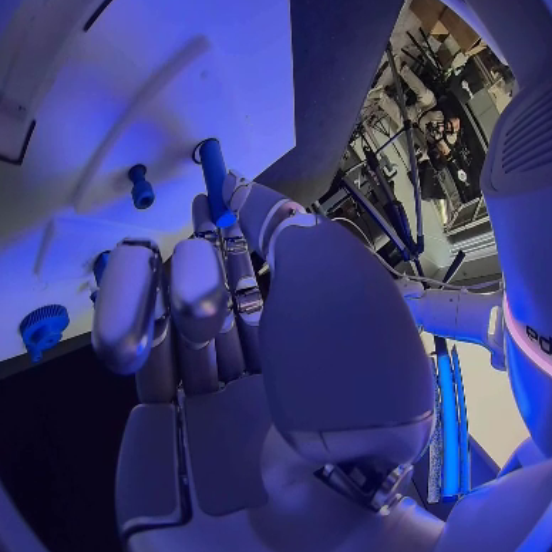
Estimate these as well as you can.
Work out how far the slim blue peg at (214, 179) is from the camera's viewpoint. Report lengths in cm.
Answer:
11.3
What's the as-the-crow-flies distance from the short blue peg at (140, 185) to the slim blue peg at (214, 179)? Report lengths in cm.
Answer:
4.7
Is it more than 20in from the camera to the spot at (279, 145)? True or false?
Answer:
false
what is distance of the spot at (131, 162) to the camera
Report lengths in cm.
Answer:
8.6
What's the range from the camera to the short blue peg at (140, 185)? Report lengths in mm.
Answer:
90
